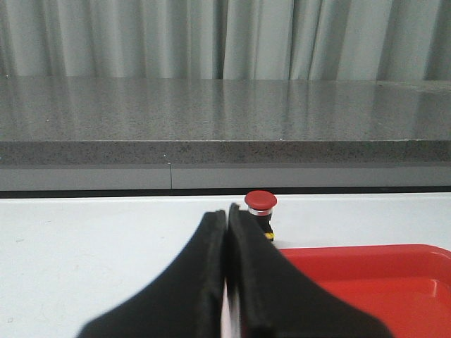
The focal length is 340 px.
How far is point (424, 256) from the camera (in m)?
0.39
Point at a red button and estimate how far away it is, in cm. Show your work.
Location: (261, 200)
Opposite edges: (244, 200), (276, 200)
Apparent size = 276 - 244 = 32 px
True size ≈ 3.8 cm
Distance = focal length * true size / apparent size = 340 * 3.8 / 32 = 40.4 cm
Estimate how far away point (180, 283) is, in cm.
7.4
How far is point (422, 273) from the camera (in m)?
0.39
